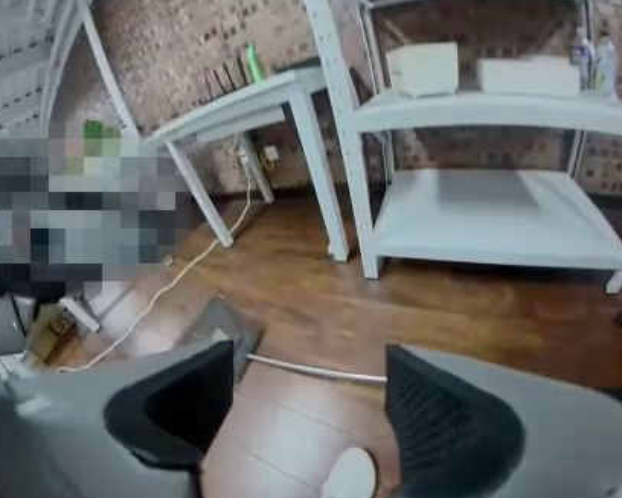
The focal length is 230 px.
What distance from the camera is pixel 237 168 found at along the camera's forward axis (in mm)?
1622

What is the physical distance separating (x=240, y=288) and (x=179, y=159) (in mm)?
693

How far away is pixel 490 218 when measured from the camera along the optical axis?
0.681 metres

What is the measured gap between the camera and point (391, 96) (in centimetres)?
59.9

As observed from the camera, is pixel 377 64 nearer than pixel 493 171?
Yes

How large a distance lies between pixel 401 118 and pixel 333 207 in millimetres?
409

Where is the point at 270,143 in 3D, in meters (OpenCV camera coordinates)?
(-0.261, -0.675, 1.373)

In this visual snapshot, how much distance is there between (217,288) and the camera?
42.54 inches

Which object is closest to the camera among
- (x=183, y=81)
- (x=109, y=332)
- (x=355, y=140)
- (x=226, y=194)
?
(x=355, y=140)

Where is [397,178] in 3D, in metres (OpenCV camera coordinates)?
(0.427, -0.342, 1.061)

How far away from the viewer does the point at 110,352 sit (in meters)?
0.887

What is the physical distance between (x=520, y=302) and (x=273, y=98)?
1.028 m

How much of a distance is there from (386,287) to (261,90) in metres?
0.784

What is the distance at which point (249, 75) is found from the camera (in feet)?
3.549

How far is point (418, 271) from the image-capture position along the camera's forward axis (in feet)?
2.756

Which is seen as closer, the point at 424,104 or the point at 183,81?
the point at 424,104

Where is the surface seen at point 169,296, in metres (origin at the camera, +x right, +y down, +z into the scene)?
(-0.756, 0.264, 1.121)

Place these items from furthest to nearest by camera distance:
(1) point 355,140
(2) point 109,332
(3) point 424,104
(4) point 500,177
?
1. (2) point 109,332
2. (4) point 500,177
3. (1) point 355,140
4. (3) point 424,104

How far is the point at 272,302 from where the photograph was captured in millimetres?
928

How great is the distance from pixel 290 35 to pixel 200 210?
5.121ft

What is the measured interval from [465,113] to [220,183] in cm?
182.8

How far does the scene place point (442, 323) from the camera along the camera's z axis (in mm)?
658

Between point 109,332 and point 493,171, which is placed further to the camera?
point 109,332
